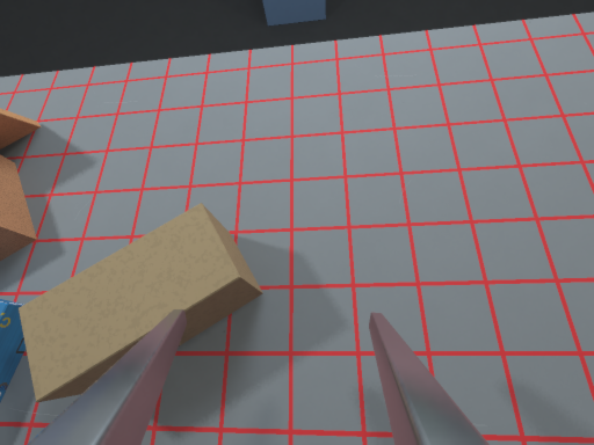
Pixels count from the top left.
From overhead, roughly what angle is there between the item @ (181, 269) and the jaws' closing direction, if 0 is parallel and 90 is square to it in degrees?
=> Roughly 32 degrees
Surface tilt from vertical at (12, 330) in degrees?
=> Roughly 0 degrees
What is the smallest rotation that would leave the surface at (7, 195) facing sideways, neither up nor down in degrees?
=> Roughly 0 degrees
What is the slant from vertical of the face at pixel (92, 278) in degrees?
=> Roughly 90 degrees
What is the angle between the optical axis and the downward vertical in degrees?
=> Roughly 23 degrees
